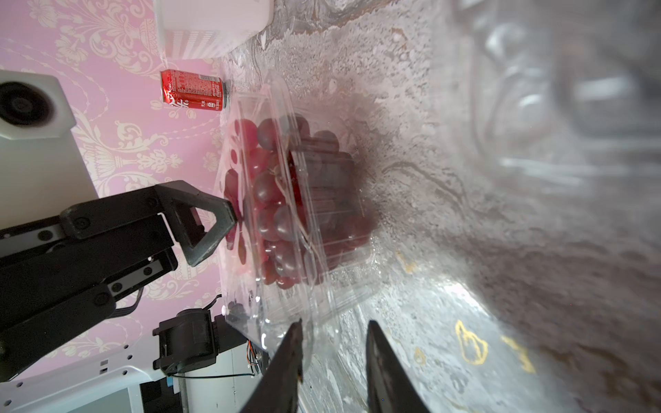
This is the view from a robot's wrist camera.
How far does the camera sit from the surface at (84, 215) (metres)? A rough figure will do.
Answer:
~0.15 m
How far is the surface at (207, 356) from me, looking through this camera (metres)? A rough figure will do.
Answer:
~0.39 m
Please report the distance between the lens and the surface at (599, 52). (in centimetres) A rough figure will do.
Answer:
~6 cm
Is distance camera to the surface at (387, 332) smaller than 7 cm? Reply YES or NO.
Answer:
NO
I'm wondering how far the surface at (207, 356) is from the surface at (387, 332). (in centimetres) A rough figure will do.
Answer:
~38 cm
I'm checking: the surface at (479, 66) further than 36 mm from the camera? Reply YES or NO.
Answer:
YES
